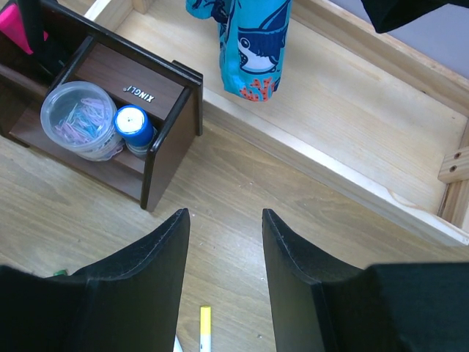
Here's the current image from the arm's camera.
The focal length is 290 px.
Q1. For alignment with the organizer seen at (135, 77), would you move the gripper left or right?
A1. left

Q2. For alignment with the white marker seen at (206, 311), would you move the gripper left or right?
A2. left

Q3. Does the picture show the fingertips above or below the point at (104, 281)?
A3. above

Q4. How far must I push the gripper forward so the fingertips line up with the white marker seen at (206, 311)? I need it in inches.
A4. 0.7

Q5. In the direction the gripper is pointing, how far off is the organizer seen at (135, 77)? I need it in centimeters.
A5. 16.1

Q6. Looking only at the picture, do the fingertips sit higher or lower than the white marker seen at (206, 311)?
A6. higher

